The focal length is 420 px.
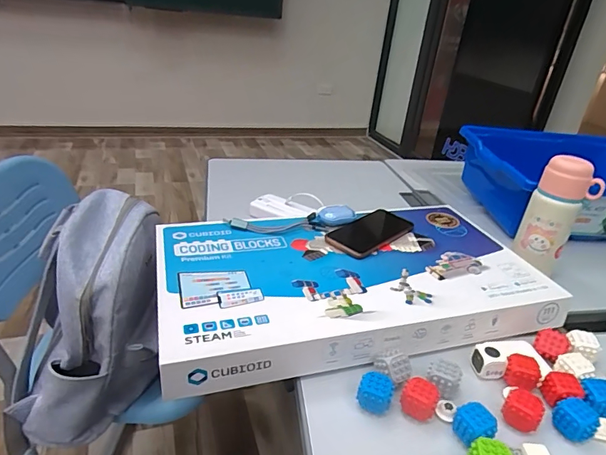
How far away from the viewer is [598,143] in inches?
40.38

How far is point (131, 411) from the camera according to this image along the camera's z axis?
753mm

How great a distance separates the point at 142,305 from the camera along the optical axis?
702mm

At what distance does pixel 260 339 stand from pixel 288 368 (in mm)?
50

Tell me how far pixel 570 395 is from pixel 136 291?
596mm

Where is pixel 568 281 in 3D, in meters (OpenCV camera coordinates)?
(0.480, 0.097, 0.760)

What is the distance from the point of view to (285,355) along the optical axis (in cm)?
46.7

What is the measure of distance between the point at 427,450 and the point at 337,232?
0.341 metres

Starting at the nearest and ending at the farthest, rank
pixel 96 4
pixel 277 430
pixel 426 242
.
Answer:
pixel 426 242 < pixel 277 430 < pixel 96 4

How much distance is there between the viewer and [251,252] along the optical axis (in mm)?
629

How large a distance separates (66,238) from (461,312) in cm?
55.2

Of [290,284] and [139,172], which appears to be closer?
[290,284]

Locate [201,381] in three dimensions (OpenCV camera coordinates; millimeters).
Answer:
(-108, 164, 446)

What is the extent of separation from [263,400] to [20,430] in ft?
2.128

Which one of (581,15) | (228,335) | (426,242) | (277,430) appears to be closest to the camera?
(228,335)

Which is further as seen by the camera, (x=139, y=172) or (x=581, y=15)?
(x=139, y=172)

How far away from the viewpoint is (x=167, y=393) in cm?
44.3

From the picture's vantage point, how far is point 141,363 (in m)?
0.708

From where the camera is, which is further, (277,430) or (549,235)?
(277,430)

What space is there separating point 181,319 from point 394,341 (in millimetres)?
255

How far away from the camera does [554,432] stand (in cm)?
45.9

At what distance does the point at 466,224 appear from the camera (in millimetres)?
773

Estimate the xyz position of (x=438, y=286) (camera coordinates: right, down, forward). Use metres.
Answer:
(0.191, 0.083, 0.592)
